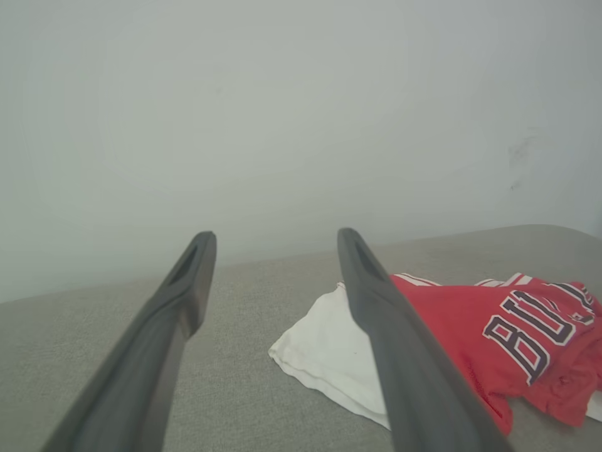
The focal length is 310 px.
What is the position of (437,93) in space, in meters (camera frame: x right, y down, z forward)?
(0.283, -0.275, 0.633)

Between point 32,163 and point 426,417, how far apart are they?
640 mm

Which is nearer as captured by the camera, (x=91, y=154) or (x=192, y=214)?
(x=91, y=154)

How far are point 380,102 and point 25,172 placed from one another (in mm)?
646

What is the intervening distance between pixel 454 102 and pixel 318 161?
0.33 metres

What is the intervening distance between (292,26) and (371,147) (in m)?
0.27

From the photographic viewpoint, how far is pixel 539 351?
248 millimetres

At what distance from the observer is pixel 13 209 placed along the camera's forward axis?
1.622 ft

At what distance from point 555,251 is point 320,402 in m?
0.49

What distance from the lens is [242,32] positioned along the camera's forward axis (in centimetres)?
48.7

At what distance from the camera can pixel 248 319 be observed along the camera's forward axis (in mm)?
355

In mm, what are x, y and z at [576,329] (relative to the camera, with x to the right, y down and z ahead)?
(225, 85, 249)

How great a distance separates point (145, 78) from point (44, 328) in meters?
0.39

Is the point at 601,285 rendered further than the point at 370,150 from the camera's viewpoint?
No

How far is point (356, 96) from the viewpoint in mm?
584

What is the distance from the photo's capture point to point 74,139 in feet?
1.57

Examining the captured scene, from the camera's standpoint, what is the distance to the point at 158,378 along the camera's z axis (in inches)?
2.46

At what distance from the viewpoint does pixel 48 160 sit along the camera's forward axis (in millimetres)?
481

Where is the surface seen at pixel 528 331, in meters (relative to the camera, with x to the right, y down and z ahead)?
(0.194, 0.090, 0.263)

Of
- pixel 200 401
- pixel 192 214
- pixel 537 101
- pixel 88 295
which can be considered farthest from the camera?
pixel 537 101

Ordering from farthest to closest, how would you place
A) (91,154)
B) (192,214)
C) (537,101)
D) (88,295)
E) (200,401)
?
(537,101) > (192,214) > (91,154) > (88,295) > (200,401)

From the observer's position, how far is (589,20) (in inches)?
26.64

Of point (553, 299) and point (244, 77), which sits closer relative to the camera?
point (553, 299)
